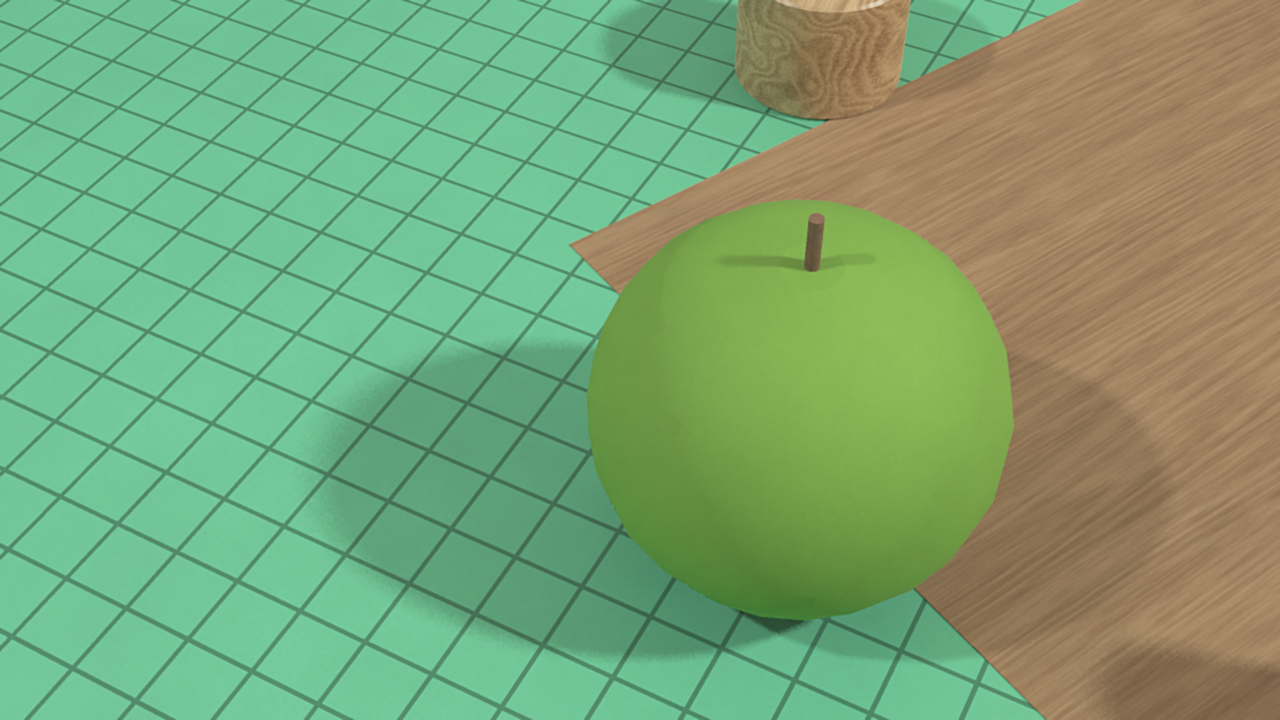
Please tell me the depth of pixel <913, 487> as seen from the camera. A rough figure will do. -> 24 cm
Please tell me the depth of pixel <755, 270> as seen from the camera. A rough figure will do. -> 25 cm
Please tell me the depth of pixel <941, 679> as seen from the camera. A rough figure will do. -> 27 cm
